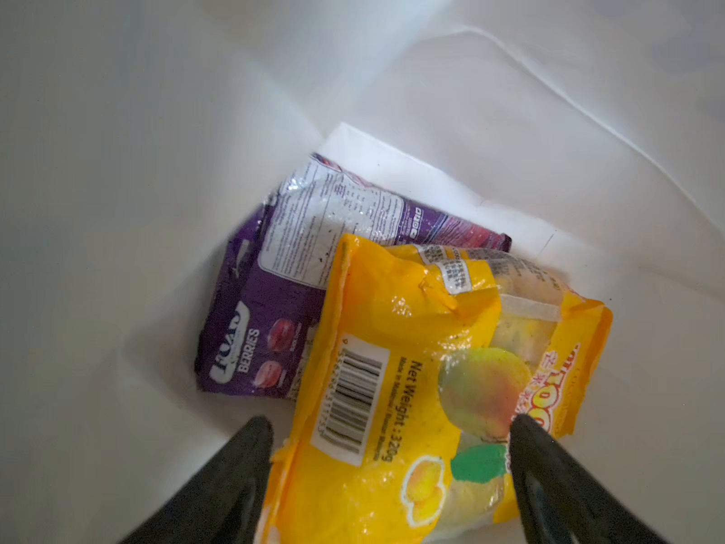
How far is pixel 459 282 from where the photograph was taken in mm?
139

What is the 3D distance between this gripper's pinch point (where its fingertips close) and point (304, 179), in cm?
11.6

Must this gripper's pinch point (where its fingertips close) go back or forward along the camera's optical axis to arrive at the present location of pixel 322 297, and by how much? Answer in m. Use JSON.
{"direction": "forward", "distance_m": 0.066}

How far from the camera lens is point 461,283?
0.456 feet

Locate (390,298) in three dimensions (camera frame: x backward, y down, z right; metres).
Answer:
(-0.130, 0.010, 0.013)

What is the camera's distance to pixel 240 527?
8.4cm

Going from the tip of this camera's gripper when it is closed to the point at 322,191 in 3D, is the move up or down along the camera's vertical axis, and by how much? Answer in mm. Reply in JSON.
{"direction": "up", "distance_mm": 87}

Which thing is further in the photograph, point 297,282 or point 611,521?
point 297,282

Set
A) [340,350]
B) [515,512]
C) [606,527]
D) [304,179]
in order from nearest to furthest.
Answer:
[606,527] < [340,350] < [304,179] < [515,512]

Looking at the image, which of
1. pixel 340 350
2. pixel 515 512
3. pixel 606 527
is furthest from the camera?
pixel 515 512

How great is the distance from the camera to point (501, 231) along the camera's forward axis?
0.194 metres

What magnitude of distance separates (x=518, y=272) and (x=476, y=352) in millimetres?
47

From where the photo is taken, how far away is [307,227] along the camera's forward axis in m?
0.156

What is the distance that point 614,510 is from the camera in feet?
0.192

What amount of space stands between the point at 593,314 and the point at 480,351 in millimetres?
87

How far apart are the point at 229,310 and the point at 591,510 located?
0.509 ft

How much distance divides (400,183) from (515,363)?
11.0cm

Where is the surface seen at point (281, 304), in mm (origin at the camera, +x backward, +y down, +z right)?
(-161, 16, -41)

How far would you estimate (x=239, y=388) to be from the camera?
16.9cm

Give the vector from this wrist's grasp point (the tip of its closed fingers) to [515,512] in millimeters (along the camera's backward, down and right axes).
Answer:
(-84, 88, 85)

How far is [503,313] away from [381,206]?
80 mm

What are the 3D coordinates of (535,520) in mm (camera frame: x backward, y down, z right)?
(-79, 62, 46)

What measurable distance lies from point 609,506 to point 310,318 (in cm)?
13.3

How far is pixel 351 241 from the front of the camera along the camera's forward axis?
134mm

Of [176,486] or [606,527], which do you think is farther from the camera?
[176,486]

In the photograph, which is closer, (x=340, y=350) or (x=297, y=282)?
(x=340, y=350)

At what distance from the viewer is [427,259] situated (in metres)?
0.141
